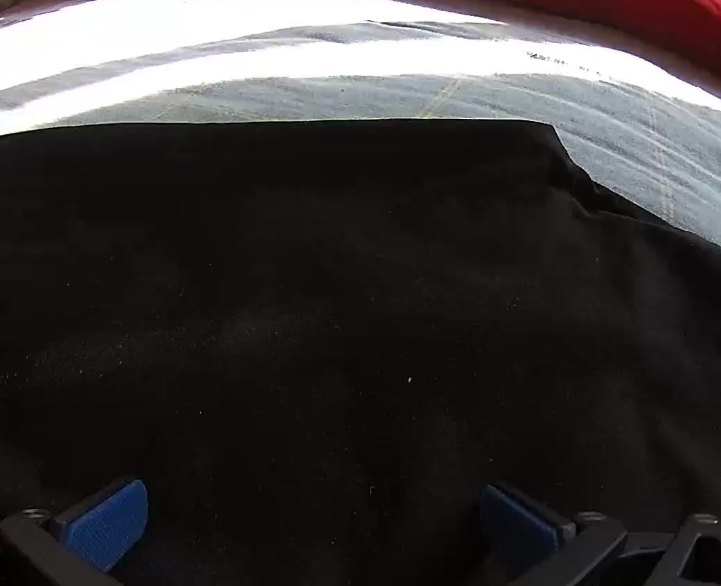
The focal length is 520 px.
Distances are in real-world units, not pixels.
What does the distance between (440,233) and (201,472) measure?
14.2 cm

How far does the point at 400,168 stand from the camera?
0.256 m

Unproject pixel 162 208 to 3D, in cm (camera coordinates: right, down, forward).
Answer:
(-9.5, -4.3, 23.9)

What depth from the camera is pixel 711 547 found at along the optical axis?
0.070 m

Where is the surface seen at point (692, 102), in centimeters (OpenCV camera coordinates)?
(34.1, -20.7, 43.0)

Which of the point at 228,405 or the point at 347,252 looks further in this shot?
the point at 347,252

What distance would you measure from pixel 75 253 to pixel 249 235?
0.084 meters

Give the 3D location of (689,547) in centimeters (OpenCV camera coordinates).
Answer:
(5.9, 4.1, 6.9)

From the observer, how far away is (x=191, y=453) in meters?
0.153

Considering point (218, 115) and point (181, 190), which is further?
point (218, 115)

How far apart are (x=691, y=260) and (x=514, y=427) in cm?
13.7

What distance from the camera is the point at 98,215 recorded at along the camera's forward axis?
237mm

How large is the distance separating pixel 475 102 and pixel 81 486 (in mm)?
332

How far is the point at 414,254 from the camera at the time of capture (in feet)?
0.716

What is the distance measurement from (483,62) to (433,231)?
265 millimetres

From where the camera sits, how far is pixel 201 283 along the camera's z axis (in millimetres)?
205

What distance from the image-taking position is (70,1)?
69.5 centimetres

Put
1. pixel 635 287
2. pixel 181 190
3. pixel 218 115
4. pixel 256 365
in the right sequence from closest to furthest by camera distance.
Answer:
pixel 256 365 → pixel 635 287 → pixel 181 190 → pixel 218 115

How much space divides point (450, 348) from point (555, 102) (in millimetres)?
274

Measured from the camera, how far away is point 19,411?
0.159m

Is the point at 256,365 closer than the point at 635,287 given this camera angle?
Yes

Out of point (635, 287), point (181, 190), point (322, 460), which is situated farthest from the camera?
point (181, 190)

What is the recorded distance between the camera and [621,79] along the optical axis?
16.95 inches
